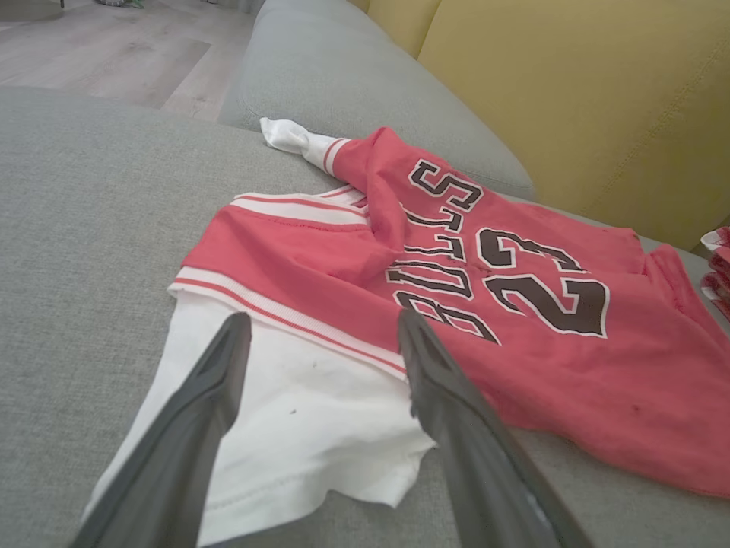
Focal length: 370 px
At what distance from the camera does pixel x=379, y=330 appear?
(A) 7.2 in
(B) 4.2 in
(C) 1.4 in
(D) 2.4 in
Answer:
A
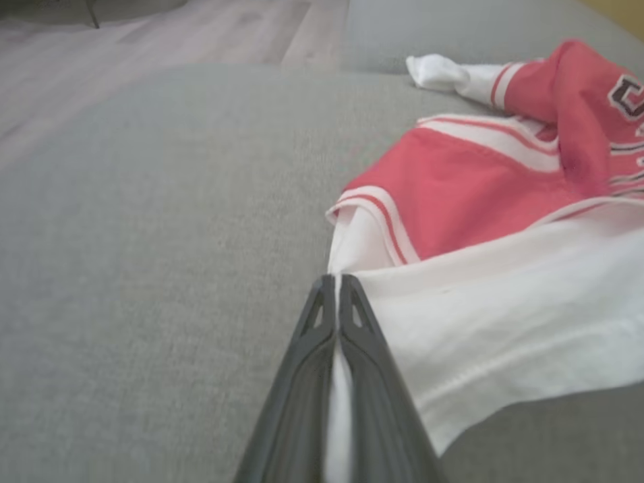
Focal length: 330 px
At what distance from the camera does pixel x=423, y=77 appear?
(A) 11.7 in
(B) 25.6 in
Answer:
A
